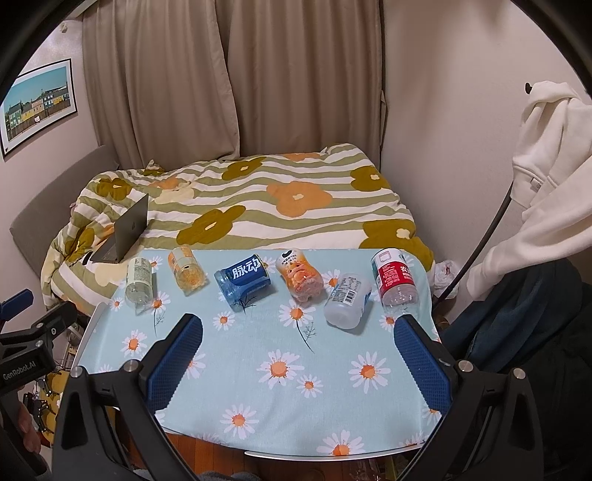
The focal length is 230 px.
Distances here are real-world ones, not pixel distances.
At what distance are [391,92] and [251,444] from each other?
161.8 cm

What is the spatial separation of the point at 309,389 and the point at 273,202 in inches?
31.07

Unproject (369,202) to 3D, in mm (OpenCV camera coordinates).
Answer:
(308, -209, 917)

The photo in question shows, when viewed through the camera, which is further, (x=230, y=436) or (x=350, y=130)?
(x=350, y=130)

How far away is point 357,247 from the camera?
63.8 cm

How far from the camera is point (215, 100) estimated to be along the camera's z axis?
116.6 cm

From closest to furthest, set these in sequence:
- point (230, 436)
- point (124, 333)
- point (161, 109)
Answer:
point (230, 436) < point (124, 333) < point (161, 109)

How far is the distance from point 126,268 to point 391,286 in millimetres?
941

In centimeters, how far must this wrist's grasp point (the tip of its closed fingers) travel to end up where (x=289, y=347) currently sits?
23.7

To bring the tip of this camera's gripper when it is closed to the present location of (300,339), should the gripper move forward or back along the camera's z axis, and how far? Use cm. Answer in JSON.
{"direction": "forward", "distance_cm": 21.8}

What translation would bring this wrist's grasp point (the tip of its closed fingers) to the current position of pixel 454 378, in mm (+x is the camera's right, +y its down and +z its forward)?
(56, 9, -71)

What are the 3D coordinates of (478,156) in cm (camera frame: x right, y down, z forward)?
(61.0, -32.1, 52.5)

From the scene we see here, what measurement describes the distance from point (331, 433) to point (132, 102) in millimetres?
2020

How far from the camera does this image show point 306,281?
1.195ft

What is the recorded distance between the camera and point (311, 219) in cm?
88.2

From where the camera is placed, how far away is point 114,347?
1.039 ft

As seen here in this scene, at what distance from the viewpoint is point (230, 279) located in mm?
368

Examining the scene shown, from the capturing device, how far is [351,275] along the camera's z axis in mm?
366

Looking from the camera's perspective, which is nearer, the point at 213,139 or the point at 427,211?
the point at 427,211

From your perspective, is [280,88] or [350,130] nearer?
[280,88]

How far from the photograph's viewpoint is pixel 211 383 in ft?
0.96

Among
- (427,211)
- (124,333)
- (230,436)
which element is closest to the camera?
(230,436)

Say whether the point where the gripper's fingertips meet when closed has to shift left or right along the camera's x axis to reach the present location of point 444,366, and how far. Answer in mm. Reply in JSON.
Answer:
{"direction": "right", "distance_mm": 55}

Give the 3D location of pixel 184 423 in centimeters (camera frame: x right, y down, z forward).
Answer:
(-16.6, 25.4, 23.5)

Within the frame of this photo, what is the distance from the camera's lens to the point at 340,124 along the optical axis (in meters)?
1.43

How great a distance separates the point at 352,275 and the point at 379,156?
1372 mm

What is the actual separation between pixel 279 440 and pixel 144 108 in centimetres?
196.8
